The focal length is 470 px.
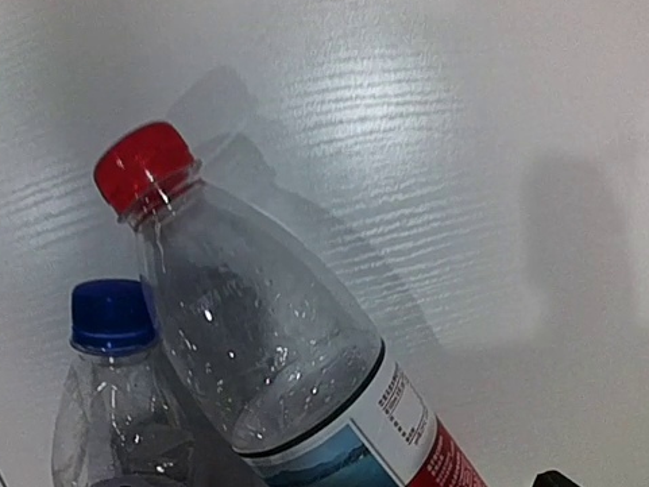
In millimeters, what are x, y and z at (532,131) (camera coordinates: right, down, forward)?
(95, -52, 196)

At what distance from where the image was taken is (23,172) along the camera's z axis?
0.179m

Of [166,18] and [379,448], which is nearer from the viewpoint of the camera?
[379,448]

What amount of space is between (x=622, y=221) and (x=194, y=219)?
0.202m

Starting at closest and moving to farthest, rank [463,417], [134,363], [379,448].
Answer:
[379,448]
[134,363]
[463,417]

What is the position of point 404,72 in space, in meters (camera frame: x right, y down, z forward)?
(0.034, -0.074, 0.189)

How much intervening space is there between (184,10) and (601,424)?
29.7cm

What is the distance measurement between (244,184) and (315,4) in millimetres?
84

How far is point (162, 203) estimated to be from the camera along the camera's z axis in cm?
13.9

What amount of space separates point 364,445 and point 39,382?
16.3cm

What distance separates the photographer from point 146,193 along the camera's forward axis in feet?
0.450

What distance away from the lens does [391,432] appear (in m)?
0.128

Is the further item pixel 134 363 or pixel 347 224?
pixel 347 224

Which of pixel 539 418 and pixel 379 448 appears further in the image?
pixel 539 418

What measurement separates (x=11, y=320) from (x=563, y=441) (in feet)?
0.952

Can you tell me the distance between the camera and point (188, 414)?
191 mm

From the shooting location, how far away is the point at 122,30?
0.177 metres

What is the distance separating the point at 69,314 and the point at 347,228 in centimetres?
13.1

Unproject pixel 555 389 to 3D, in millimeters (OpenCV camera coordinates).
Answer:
(119, 73, 209)

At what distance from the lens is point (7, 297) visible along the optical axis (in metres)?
0.184

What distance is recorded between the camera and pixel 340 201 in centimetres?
19.3

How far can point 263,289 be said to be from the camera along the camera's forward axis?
0.457ft

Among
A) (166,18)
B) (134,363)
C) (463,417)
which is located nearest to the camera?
(134,363)
